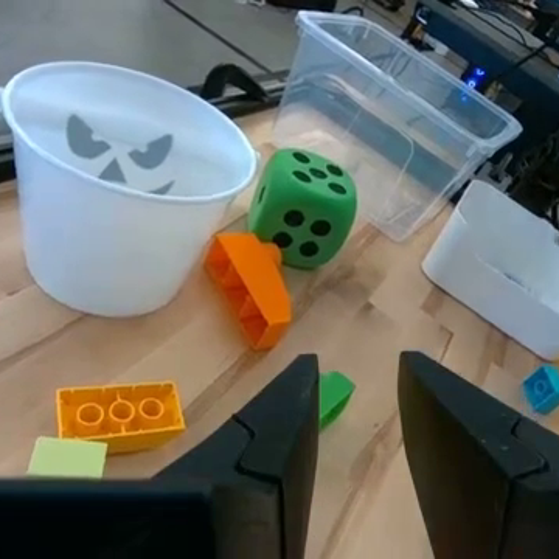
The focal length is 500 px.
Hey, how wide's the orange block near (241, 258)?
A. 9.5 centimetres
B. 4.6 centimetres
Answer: B.
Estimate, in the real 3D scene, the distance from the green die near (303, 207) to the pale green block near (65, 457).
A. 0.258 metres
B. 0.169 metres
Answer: A.
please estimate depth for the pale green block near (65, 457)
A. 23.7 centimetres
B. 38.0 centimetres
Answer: A.
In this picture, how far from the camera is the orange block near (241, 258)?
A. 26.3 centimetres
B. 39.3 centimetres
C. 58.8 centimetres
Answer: B.
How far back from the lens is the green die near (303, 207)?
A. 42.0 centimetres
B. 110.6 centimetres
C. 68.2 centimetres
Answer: A.
